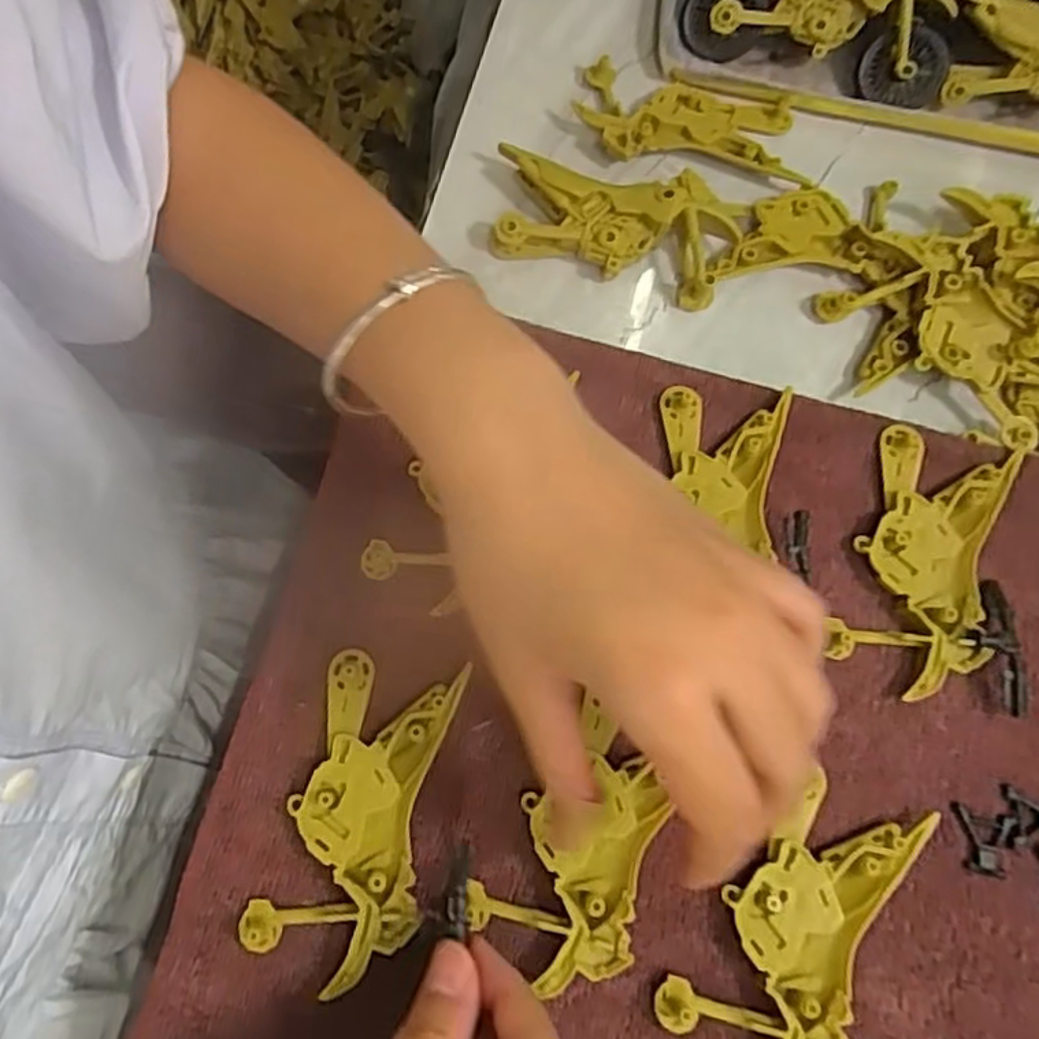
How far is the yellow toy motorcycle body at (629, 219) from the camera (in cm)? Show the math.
Endpoints: (498, 152), (738, 220)
Physical span ~ 10.5 cm
Span in pixels = sqrt((738 - 498)**2 + (220 - 152)**2) = 249 px
Focal length ~ 820 px
Distance = focal length * physical span / span in pixels = 820 * 10.5 / 249 = 34.6 cm
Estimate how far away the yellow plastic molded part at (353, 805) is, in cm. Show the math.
Endpoints: (440, 683), (326, 1003)
Physical span ~ 11.5 cm
Span in pixels = sqrt((440 - 326)**2 + (1003 - 683)**2) = 340 px
Distance = focal length * physical span / span in pixels = 820 * 11.5 / 340 = 27.7 cm
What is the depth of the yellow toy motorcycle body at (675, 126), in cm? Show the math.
Endpoints: (584, 124), (806, 178)
Physical span ~ 10.3 cm
Span in pixels = sqrt((806 - 584)**2 + (178 - 124)**2) = 228 px
Distance = focal length * physical span / span in pixels = 820 * 10.3 / 228 = 37.0 cm
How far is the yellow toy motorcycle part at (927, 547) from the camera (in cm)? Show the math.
Endpoints: (972, 468), (921, 701)
Physical span ~ 8.9 cm
Span in pixels = sqrt((972 - 921)**2 + (701 - 468)**2) = 239 px
Distance = focal length * physical span / span in pixels = 820 * 8.9 / 239 = 30.5 cm
